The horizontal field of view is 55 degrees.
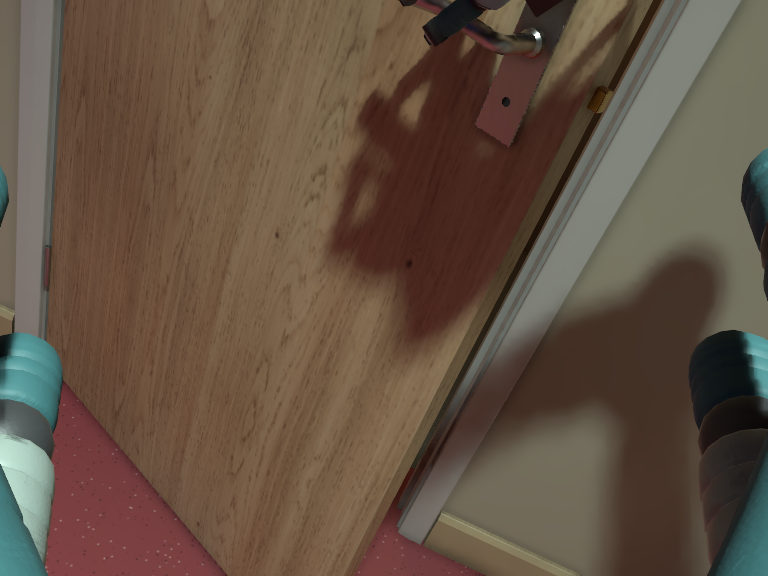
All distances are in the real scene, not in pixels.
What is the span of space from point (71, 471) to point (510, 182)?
3.378 ft

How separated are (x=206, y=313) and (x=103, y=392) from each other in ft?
1.396

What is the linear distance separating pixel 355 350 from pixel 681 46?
52.1 centimetres

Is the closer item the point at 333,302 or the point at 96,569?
the point at 333,302

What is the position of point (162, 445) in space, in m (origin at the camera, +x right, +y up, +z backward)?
(-0.382, -0.271, -1.270)

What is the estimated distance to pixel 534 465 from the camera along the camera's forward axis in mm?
1265

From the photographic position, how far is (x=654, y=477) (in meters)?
1.205

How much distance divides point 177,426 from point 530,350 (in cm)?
58.7

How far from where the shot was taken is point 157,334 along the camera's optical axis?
1172 millimetres

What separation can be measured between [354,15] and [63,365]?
1.017 m

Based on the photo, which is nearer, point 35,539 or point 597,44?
point 35,539

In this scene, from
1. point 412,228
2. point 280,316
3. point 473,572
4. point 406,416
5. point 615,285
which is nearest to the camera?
point 412,228

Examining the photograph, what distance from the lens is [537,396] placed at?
118.8cm

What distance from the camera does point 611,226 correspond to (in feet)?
3.302

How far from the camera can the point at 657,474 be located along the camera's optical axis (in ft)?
3.937

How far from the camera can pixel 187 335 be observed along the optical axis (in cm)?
111.5

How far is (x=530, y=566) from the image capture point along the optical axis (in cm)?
137.6

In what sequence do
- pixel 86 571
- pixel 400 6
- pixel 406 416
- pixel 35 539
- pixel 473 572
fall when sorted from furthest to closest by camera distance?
pixel 473 572 → pixel 86 571 → pixel 406 416 → pixel 400 6 → pixel 35 539

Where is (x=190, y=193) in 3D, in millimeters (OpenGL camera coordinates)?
(-264, 129, -1005)

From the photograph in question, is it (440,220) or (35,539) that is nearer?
(35,539)

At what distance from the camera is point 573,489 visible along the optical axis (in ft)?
4.159

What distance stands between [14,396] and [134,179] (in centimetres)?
102.8

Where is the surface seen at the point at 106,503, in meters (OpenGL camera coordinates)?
(-0.488, -0.379, -1.297)
